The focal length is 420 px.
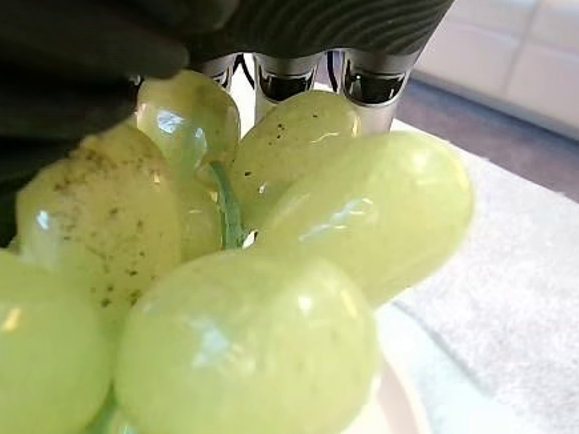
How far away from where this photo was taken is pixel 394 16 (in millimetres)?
84

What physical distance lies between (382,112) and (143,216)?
74mm

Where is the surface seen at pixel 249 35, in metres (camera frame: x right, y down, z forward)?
(-0.008, -0.033, 0.082)

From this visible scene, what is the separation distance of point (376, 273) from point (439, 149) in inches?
0.93

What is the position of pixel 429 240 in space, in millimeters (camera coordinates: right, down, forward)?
(22, 4, 70)

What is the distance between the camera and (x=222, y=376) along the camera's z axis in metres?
0.04

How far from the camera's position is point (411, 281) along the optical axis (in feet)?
0.25

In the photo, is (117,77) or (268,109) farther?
(268,109)

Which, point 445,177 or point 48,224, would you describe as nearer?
point 48,224

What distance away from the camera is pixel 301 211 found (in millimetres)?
72

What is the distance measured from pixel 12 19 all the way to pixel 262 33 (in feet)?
0.16

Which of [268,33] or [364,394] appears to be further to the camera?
[268,33]

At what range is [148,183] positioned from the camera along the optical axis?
64mm

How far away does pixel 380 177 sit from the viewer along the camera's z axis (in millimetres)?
68

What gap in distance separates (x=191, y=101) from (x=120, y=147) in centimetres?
4.2

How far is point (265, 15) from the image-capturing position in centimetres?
7.7

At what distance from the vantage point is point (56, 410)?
4.3cm

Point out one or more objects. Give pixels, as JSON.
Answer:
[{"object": "grapes", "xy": [229, 334]}, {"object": "beige sofa", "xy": [575, 28]}]
